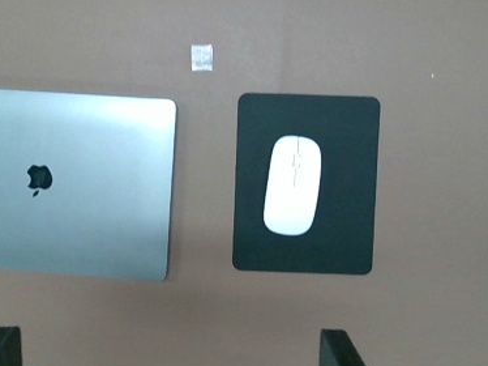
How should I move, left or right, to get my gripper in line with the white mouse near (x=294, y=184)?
right
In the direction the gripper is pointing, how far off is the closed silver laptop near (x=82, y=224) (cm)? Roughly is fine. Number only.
42
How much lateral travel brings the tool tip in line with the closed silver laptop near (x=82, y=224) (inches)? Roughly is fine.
5 left
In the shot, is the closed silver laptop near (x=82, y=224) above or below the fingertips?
above
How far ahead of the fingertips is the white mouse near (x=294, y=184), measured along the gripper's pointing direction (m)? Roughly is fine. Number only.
0.42
